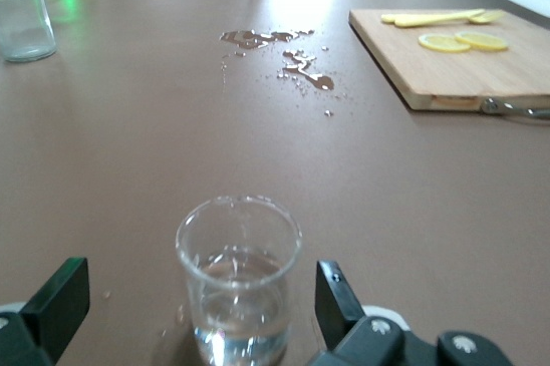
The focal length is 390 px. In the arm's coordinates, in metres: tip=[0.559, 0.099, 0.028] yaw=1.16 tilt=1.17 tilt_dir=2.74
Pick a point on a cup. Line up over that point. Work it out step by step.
Cup: at (239, 281)
Going straight down, the gripper lands at: (211, 316)
Gap right in the picture ≈ 0.014 m
Gap up in the picture ≈ 0.021 m
Picture right, in the arm's axes = (cos(yaw), sin(yaw)) = (cos(1.16), sin(1.16)) = (0.399, 0.917)
Picture up, in the arm's axes = (-sin(yaw), cos(yaw)) = (-0.917, 0.399)
Move = gap right * picture right + gap up * picture up = 0.014 * (0.399, 0.917) + 0.021 * (-0.917, 0.399) = (-0.014, 0.021) m
New position = tip + move = (0.559, 0.099) + (-0.014, 0.021) = (0.545, 0.120) m
Length of the move = sqrt((-0.014)^2 + 0.021^2) = 0.025 m
Already lined up (within 0.02 m)? 0.025 >= 0.02, so no
